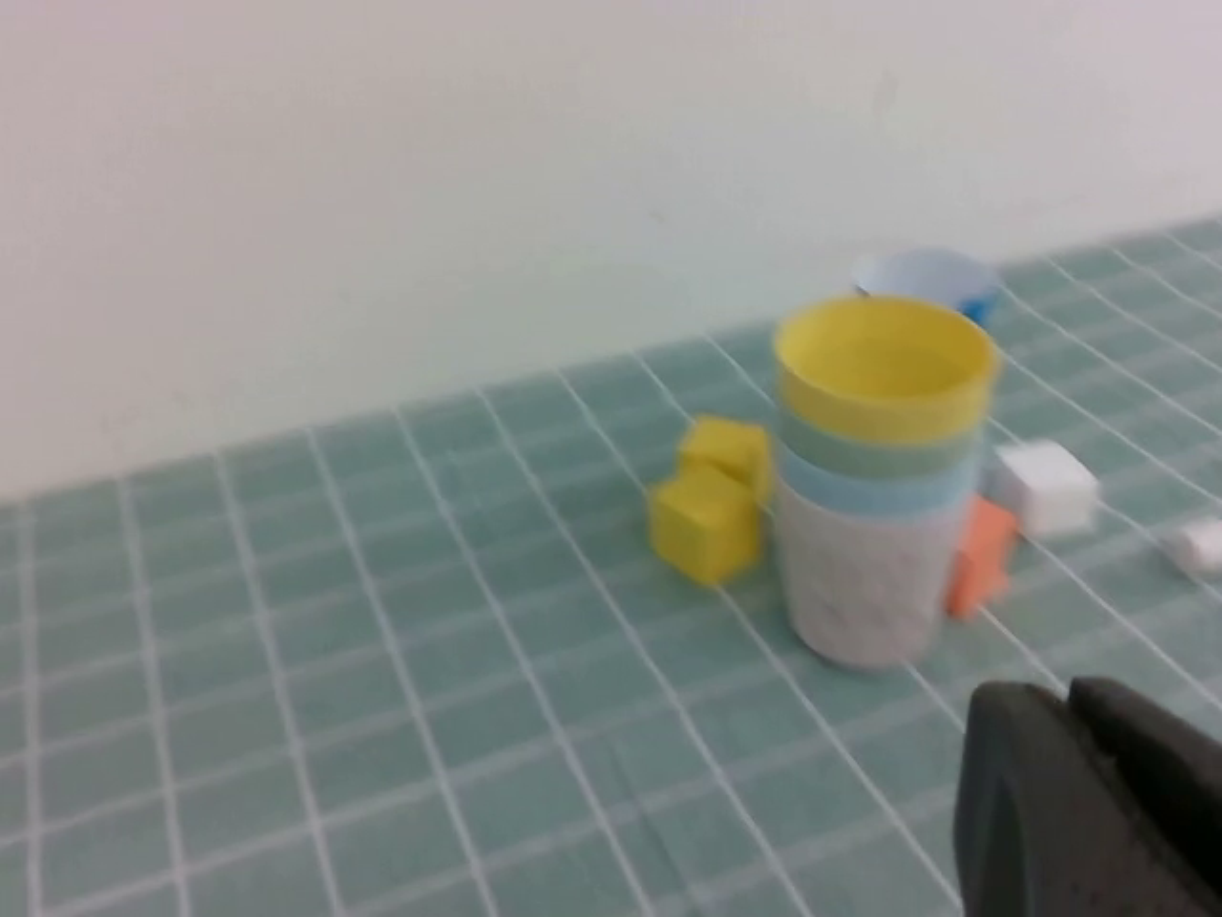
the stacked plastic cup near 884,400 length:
146 millimeters
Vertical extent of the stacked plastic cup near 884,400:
139 millimeters
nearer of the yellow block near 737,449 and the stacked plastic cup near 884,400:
the stacked plastic cup
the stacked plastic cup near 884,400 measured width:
70 millimeters
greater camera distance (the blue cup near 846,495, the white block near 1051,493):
the white block
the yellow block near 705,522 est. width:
51 millimeters
